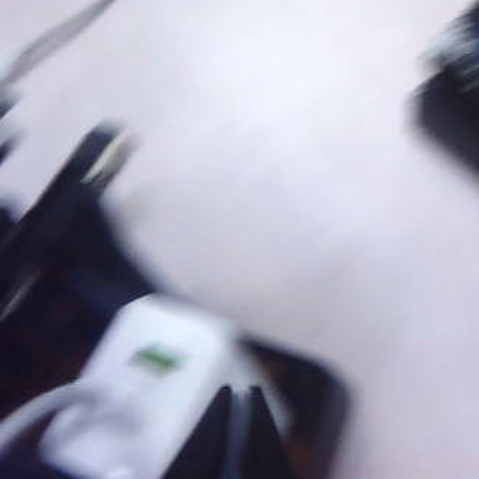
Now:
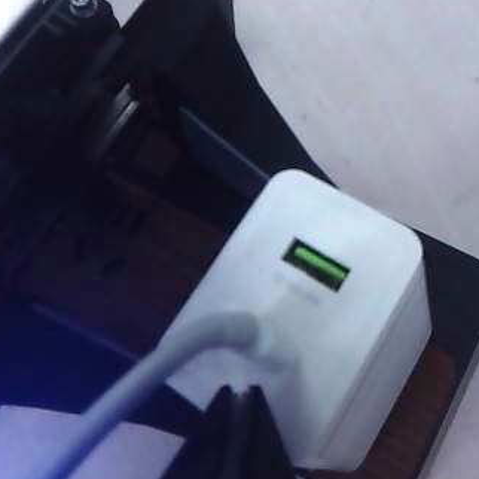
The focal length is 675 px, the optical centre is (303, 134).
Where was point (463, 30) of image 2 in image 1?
[307, 193]
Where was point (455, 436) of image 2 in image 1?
out of view
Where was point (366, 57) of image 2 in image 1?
[234, 222]
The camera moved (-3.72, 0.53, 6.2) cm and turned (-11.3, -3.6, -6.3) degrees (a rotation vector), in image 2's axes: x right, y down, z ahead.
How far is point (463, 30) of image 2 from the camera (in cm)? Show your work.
Same point in image 1: (307, 193)
Lens distortion: small
With the camera's turn undone = (307, 193) rotated by (11.3, 3.6, 6.3) degrees = (350, 62)
Parallax in x = 350 - 463 = -113 px
Pixels from centre = 350 - 303 = 47 px
Depth = (focal length * move right - pixels from centre * move ahead) / parallax = (675 * (-3.72) - 47 * 6.2) / (-113) = (-2511 - 291.4) / (-113) = -2802.4 / (-113) = 24.8 cm
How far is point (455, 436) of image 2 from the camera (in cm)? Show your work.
Same point in image 1: out of view, so can't triangulate
Depth by eye ~ 20.0 cm
